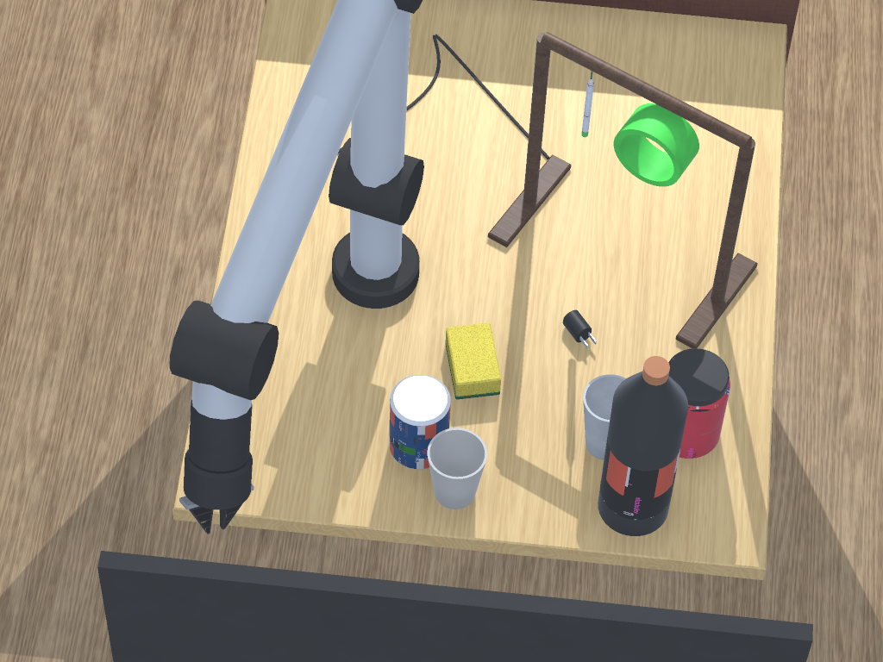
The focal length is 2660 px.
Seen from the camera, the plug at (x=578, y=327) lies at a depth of 3.39 m.
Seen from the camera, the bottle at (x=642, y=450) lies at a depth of 3.09 m.
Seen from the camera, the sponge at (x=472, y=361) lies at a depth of 3.35 m.
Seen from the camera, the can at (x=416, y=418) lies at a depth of 3.21 m.
